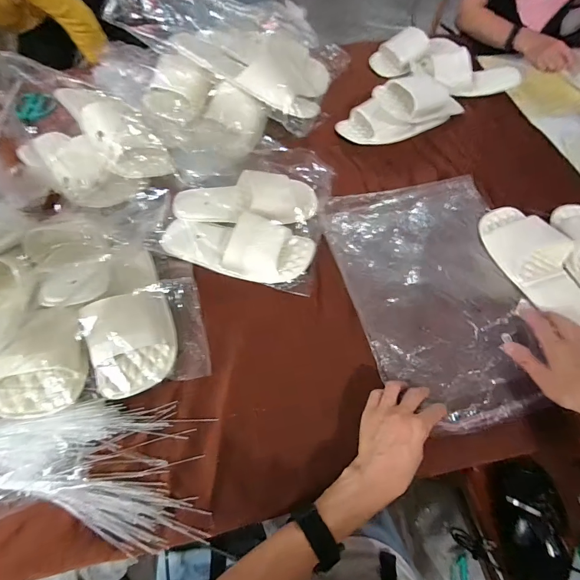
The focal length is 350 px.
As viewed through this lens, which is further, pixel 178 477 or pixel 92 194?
pixel 92 194

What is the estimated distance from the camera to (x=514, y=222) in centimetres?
55.5

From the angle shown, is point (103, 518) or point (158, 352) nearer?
point (103, 518)

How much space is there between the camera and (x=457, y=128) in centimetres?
74.5

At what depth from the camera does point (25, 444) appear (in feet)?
1.295

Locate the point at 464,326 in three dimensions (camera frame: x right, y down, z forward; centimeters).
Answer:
(24.6, 5.3, 47.8)

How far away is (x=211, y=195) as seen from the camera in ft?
2.036

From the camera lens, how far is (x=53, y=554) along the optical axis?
0.358 m

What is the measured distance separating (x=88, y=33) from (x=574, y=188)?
4.596ft

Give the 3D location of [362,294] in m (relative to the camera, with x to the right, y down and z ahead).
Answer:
(0.106, 0.008, 0.498)

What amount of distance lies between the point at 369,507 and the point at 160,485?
0.772 feet

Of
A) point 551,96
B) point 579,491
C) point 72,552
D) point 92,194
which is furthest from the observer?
point 551,96

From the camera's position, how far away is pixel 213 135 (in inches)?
25.26

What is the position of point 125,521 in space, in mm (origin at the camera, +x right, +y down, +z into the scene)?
(-177, 252, 373)

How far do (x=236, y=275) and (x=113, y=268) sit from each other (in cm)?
17.3

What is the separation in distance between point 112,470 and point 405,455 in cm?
32.7

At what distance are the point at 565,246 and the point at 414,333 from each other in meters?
0.296

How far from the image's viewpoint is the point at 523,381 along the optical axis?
43.9 centimetres

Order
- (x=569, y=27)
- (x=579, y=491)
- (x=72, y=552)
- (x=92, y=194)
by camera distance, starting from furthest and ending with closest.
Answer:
1. (x=569, y=27)
2. (x=579, y=491)
3. (x=92, y=194)
4. (x=72, y=552)

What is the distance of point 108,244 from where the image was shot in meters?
0.532

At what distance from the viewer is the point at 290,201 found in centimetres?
57.2

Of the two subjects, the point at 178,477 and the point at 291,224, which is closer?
the point at 178,477

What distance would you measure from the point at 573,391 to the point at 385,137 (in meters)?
0.538
